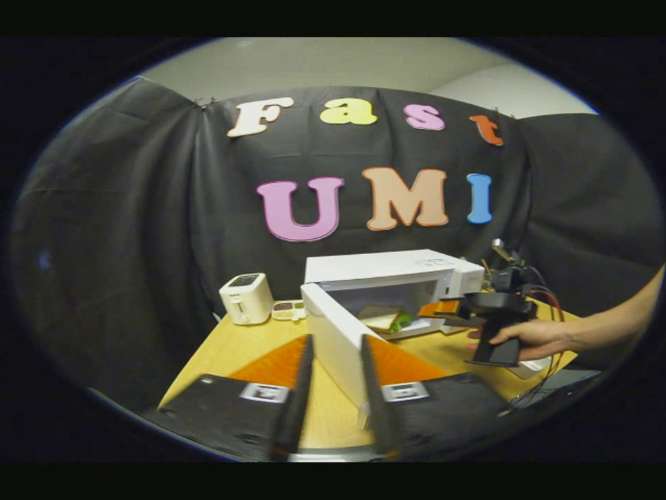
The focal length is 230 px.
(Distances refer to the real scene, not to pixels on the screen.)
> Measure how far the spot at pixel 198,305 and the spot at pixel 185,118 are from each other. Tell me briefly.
Close to 88.4cm.
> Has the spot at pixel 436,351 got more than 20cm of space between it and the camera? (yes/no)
Yes.
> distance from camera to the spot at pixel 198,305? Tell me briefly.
The spot at pixel 198,305 sits about 76.6cm away.
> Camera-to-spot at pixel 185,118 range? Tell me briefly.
Around 58.8cm.
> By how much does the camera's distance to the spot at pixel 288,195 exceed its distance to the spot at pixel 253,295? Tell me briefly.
12.9cm farther.
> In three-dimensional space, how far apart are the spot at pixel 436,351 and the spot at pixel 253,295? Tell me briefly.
approx 55.0cm
